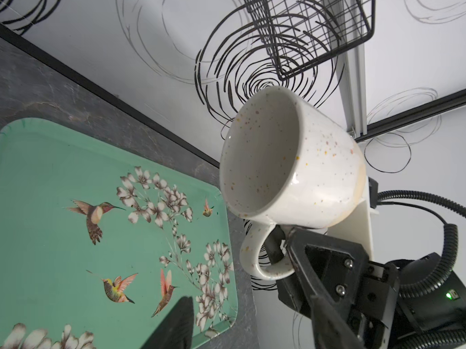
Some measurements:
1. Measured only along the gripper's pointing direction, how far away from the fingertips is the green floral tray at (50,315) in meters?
around 0.099 m
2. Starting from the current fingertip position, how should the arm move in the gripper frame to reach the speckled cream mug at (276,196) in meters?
right by 0.015 m, up by 0.018 m, forward by 0.051 m
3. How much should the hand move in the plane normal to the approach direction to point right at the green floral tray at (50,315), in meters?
left by 0.219 m, down by 0.150 m
